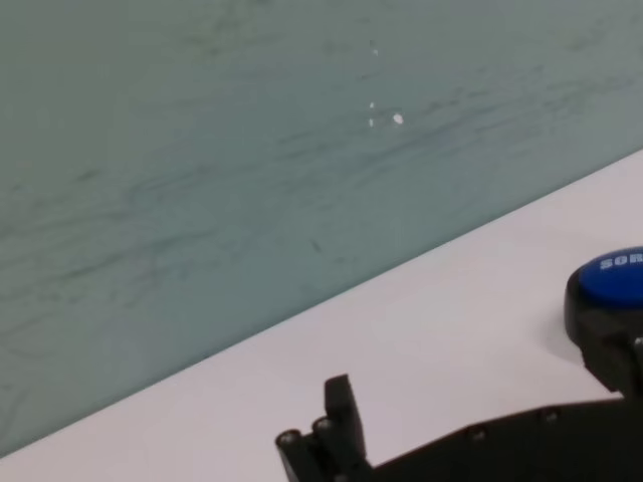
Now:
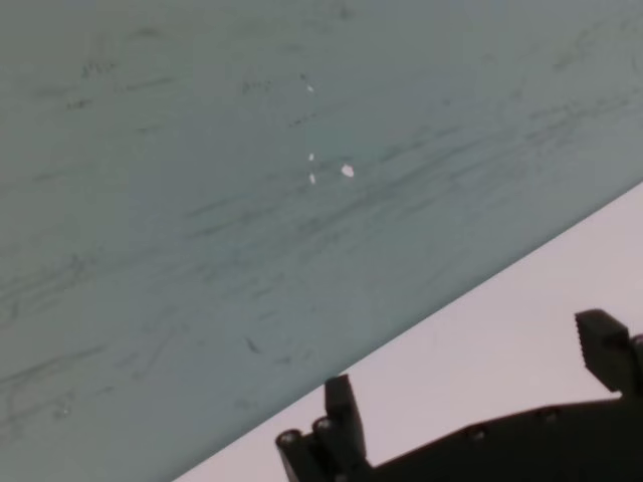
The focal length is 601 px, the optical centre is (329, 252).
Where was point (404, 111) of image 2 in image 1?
[445, 76]
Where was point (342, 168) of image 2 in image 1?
[393, 116]
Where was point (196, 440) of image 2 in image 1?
[270, 310]
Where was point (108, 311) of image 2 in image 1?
[218, 206]
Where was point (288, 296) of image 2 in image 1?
[345, 212]
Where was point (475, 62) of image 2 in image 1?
[505, 40]
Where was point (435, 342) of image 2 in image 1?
[454, 257]
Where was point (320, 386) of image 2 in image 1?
[363, 283]
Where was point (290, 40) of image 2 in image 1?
[363, 13]
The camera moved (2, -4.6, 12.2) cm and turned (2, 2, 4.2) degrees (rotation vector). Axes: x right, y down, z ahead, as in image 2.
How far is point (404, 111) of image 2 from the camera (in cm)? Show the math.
Match in image 1: (445, 76)
Lens distortion: small
With the camera's turn undone = (445, 76) rotated by (-2, -2, -4.2) degrees = (410, 92)
Disparity in y = 92 - 111 = -19 px
Pixels from centre = 92 - 252 = -160 px
Depth = (focal length * move down - pixels from centre * move ahead) / disparity = (601 * (-4.6) - (-160) * 12.2) / (-19) = (-2764.6 - (-1952)) / (-19) = -812.6 / (-19) = 42.8 cm
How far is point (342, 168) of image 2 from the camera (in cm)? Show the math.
Match in image 1: (393, 116)
Lens distortion: small
With the camera's turn undone = (393, 116) rotated by (-2, -2, -4.2) degrees = (362, 135)
Disparity in y = 135 - 168 = -33 px
Pixels from centre = 135 - 252 = -117 px
Depth = (focal length * move down - pixels from centre * move ahead) / disparity = (601 * (-4.6) - (-117) * 12.2) / (-33) = (-2764.6 - (-1427.4)) / (-33) = -1337.2 / (-33) = 40.5 cm
